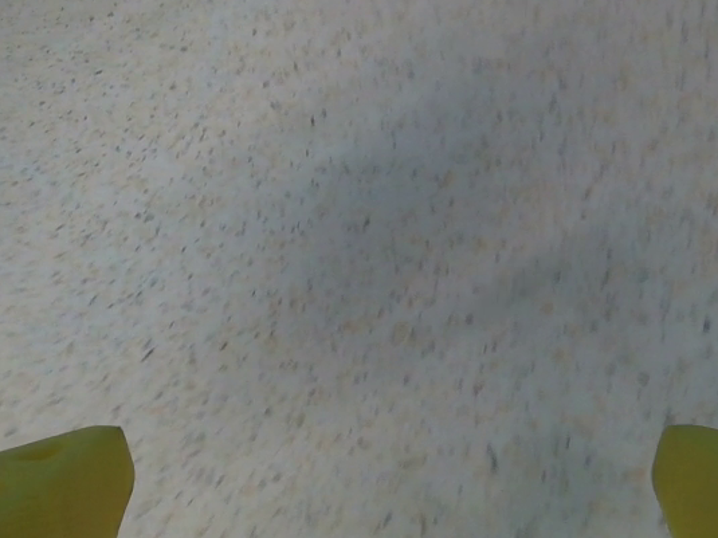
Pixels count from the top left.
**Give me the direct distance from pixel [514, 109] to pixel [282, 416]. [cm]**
16.2

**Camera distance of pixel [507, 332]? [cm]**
19.3

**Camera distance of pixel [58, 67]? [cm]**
33.0

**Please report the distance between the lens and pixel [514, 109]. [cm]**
22.5

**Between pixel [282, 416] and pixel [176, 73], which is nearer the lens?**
pixel [282, 416]

